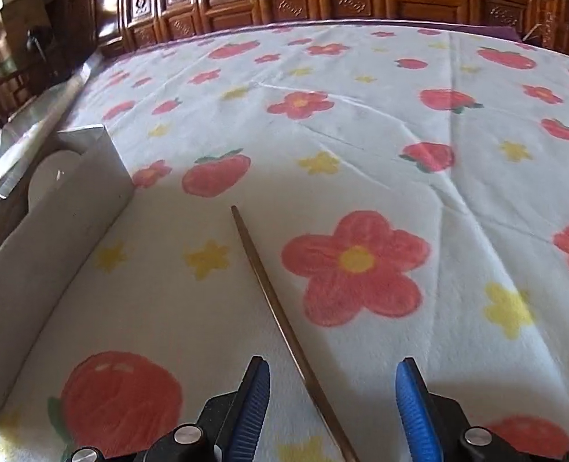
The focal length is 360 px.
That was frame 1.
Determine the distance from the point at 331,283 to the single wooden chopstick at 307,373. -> It's about 4.4cm.
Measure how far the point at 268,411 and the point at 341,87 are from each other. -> I get 28.1cm.
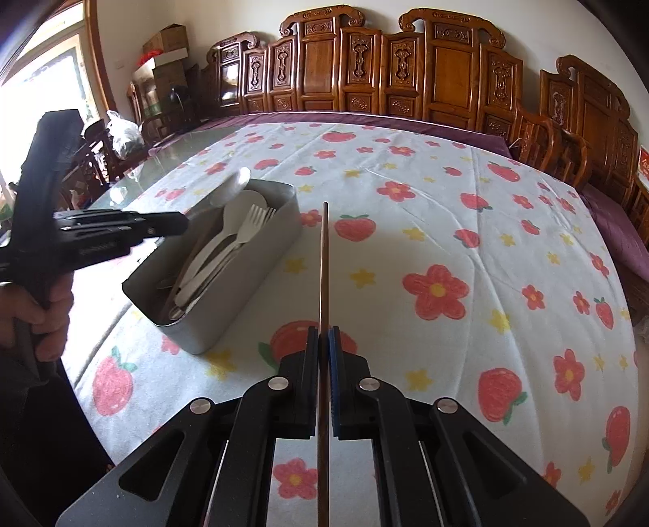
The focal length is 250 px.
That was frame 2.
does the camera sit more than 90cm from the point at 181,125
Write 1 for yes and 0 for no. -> 1
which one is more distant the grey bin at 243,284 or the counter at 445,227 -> The counter, I'd say.
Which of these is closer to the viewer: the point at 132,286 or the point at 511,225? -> Closer: the point at 132,286
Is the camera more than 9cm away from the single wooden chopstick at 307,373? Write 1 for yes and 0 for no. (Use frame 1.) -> 1
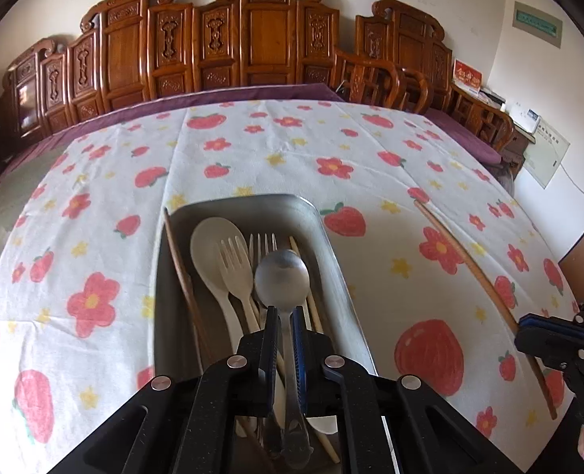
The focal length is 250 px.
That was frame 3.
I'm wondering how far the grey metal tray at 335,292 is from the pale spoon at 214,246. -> approx 10.2cm
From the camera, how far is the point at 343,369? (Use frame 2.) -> Depth: 8.8cm.
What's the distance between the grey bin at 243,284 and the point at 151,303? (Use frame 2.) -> Roughly 13.0cm.
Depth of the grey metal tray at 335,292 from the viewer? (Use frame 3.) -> Roughly 16.8cm from the viewpoint.
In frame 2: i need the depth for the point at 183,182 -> Roughly 46.4cm from the viewpoint.
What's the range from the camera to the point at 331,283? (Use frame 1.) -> It's roughly 15.7cm from the lens.
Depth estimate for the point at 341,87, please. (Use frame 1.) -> It's 31.0cm away.
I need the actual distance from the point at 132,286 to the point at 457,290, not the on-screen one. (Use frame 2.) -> Somewhere around 34.0cm.
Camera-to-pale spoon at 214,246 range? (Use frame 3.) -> Its depth is about 19.3cm.
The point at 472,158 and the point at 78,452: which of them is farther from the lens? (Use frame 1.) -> The point at 472,158 is farther.
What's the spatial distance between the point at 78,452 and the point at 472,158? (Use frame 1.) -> Straight line: 24.4cm.
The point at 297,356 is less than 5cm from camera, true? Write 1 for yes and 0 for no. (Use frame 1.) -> 0
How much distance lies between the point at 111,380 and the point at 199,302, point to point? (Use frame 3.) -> Around 10.6cm, point to point.
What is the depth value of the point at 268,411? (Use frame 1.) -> Roughly 12.1cm.
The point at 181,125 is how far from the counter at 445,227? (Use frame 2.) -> About 192.4cm.
